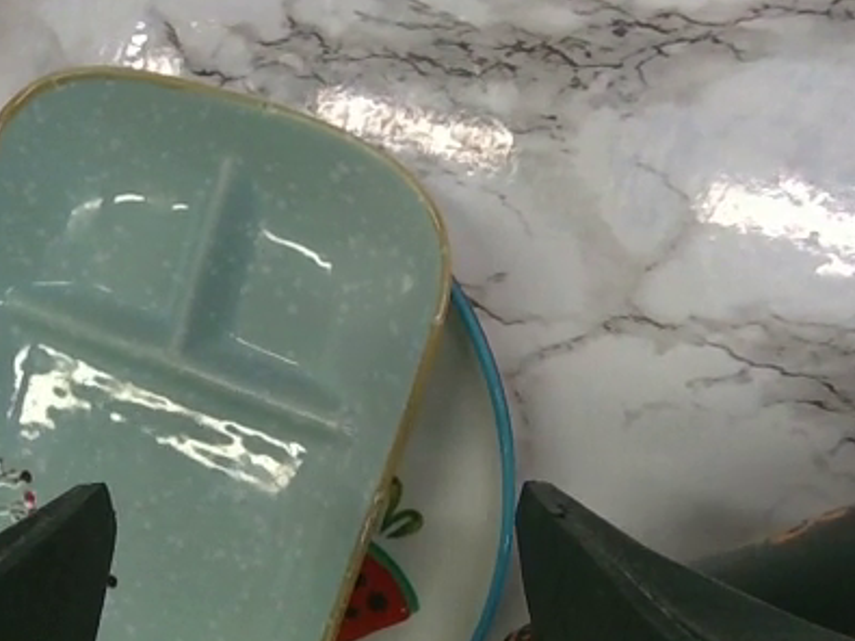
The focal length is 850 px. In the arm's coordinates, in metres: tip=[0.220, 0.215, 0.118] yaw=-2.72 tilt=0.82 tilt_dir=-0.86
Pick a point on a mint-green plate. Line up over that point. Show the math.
Mint-green plate: at (198, 284)
Spot straight below the gripper: (391, 451)
Offset right in the image ≈ -0.057 m
Offset up in the image ≈ 0.042 m
Image right, in the arm's axes = (cos(yaw), sin(yaw)) = (cos(-2.72), sin(-2.72)) = (-0.912, -0.409)
Image up, in the arm's axes = (-sin(yaw), cos(yaw)) = (0.409, -0.912)
Move = offset right × image right + offset up × image up = -0.057 × (-0.912, -0.409) + 0.042 × (0.409, -0.912) = (0.069, -0.015) m
Target = tip + move = (0.220, 0.215) + (0.069, -0.015) = (0.289, 0.200) m
Distance to move = √(0.069² + (-0.015)²) = 0.071 m
Lined up to begin with (within 0.02 m)? 0.071 ≥ 0.02, so no
